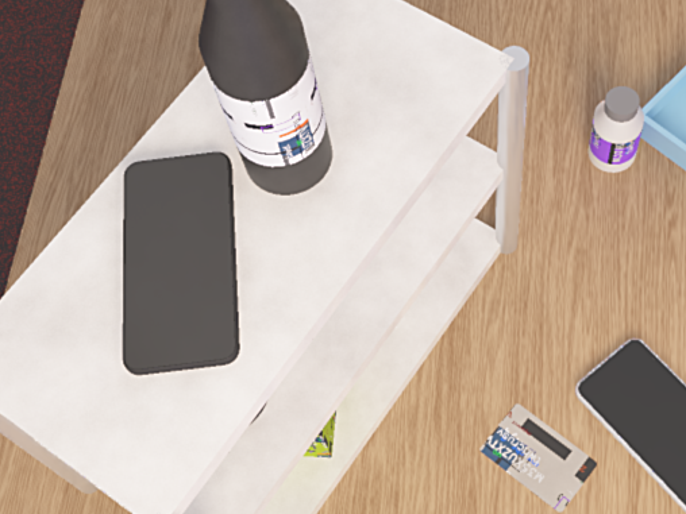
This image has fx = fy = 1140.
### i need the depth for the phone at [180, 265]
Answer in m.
Approx. 0.731 metres

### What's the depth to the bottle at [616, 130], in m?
Approx. 1.007 metres

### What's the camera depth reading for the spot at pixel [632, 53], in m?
Approx. 1.122 metres

